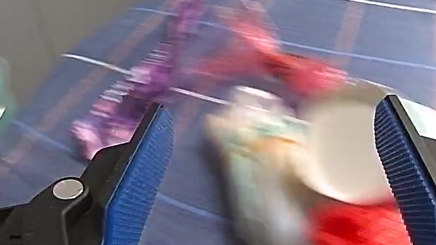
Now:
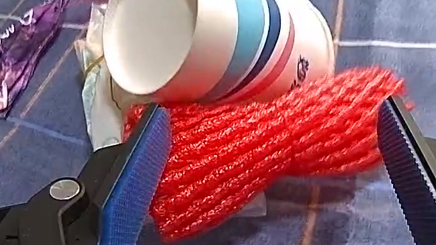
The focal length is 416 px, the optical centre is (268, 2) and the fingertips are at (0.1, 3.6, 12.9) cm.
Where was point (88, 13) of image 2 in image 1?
[203, 84]
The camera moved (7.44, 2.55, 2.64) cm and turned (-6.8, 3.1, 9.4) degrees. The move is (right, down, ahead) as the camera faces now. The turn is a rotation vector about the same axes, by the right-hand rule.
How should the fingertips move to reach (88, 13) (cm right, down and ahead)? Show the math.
Match in image 1: (203, 84)
Lens distortion: too large to triangulate
Depth ≈ 30.5 cm
Right of the camera ≈ -14.2 cm
Down from the camera ≈ 0.9 cm
Offset = (right, down, depth) − fingertips = (-14.2, 0.9, 30.5) − (0.1, 3.6, 12.9) = (-14.3, -2.7, 17.6) cm
Would the fingertips close on that exact spot? no
